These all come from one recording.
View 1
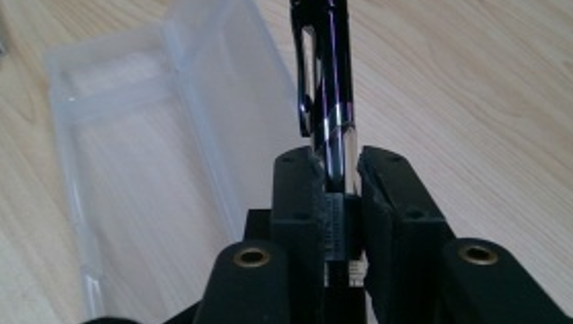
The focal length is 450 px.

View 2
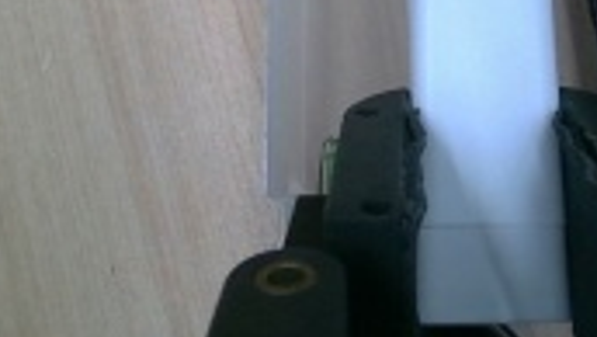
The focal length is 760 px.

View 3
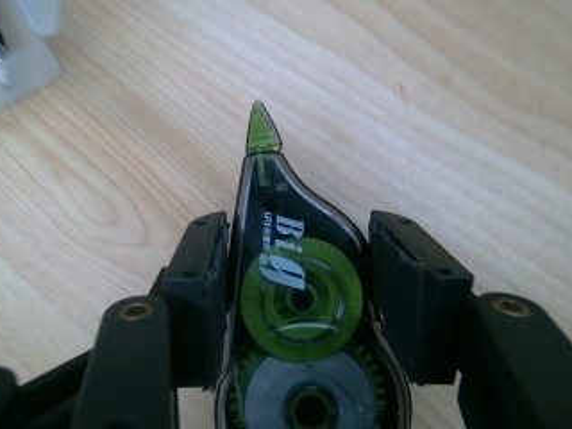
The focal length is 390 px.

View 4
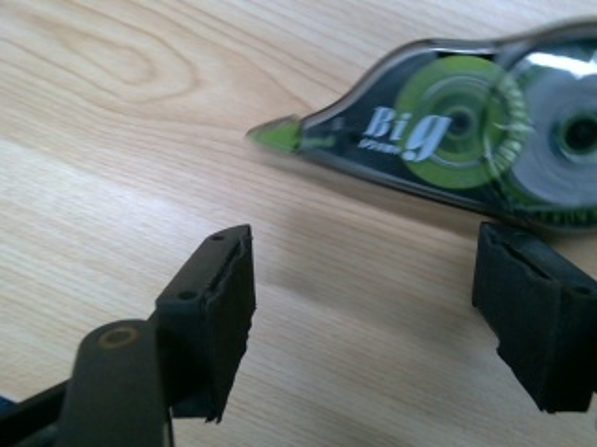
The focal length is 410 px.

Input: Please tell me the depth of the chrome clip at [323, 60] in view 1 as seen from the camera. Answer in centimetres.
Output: 10.1
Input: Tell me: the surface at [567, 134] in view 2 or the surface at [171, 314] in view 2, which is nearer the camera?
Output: surface at [567, 134] in view 2
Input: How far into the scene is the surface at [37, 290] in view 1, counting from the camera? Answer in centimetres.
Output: 22.3
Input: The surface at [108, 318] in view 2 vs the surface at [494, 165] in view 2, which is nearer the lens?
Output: surface at [494, 165] in view 2
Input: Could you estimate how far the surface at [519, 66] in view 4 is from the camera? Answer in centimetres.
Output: 8.7
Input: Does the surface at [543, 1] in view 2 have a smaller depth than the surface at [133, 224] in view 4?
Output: Yes.
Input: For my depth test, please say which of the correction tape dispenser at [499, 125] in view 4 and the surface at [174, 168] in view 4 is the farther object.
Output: surface at [174, 168] in view 4
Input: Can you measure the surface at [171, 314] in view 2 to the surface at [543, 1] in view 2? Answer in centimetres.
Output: 8.9
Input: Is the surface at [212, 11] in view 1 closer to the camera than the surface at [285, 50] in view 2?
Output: No.
